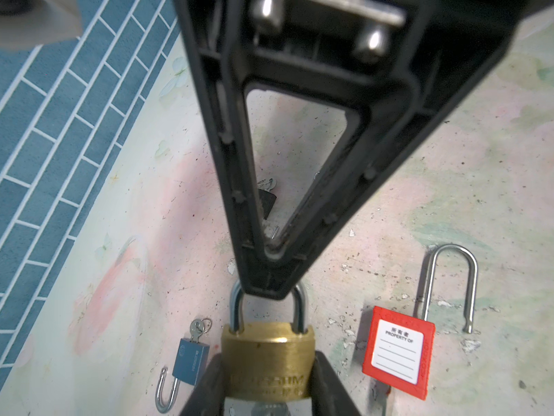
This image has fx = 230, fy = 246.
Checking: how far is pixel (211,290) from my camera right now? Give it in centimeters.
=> 26.5
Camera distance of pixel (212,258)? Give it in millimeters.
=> 282
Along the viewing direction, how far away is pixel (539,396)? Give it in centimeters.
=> 13.7
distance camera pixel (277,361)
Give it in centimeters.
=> 7.9
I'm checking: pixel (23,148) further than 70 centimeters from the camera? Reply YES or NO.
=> NO.
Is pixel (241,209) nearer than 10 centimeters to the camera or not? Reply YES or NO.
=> YES.
